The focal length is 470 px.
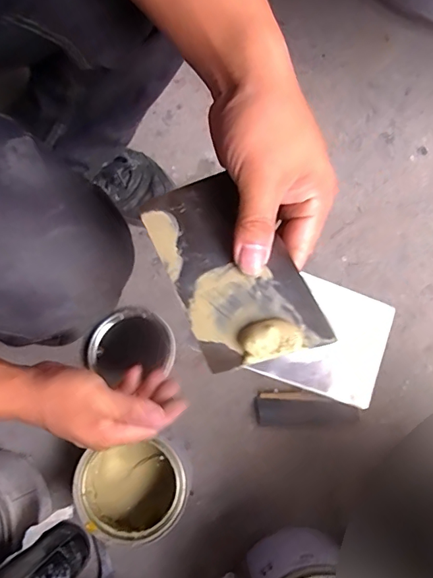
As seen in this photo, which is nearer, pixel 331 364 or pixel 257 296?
pixel 257 296

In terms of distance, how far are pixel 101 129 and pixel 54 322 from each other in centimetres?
25.0

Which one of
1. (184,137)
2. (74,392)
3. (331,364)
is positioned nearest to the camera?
(331,364)

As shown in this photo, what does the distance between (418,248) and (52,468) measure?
614mm

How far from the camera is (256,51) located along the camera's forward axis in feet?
0.870

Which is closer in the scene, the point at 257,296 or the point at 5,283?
the point at 257,296

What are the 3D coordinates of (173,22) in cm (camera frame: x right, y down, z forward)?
(-2.5, -15.7, 28.5)

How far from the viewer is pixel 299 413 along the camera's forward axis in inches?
25.32

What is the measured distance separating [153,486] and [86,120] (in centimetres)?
46.6

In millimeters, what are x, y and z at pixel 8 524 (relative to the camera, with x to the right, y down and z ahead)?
(-224, 255, 493)

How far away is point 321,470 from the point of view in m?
0.618

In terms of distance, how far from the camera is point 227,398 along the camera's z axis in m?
0.649

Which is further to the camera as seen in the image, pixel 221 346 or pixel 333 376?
pixel 333 376

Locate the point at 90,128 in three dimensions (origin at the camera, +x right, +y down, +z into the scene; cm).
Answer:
(-14.3, -18.2, 54.4)

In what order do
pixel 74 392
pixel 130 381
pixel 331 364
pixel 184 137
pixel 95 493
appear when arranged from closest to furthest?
pixel 331 364 → pixel 74 392 → pixel 130 381 → pixel 95 493 → pixel 184 137

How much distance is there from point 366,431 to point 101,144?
1.683ft

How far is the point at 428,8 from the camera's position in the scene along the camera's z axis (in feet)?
1.488

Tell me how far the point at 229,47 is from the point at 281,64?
31 millimetres

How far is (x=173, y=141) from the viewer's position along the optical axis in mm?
742

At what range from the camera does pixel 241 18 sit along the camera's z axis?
0.869 ft

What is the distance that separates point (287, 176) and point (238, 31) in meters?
0.083

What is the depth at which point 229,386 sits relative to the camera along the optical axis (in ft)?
2.145

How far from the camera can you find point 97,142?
0.566m
